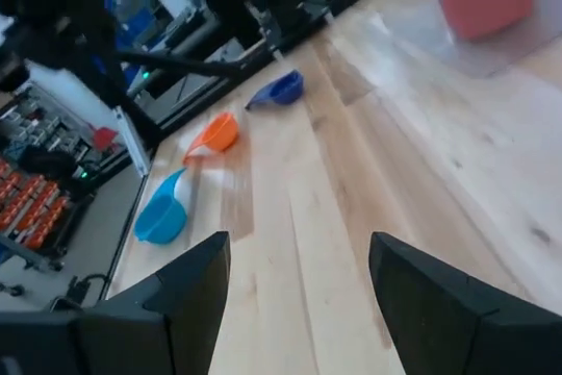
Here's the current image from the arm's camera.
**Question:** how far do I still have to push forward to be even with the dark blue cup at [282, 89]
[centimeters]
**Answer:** 41.7

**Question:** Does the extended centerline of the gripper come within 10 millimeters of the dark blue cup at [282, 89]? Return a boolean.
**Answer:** false

